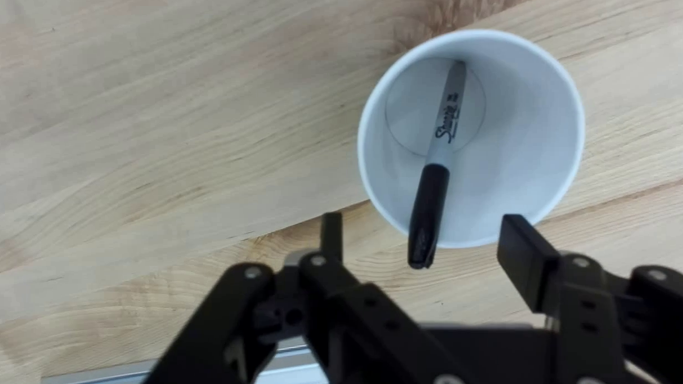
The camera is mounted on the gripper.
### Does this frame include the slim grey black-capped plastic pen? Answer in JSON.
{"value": true}

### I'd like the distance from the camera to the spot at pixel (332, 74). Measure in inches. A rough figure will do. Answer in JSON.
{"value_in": 10}

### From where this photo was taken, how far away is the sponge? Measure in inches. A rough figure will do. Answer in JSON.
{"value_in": null}

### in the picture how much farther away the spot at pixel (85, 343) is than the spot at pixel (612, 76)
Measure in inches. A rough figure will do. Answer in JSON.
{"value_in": 4}

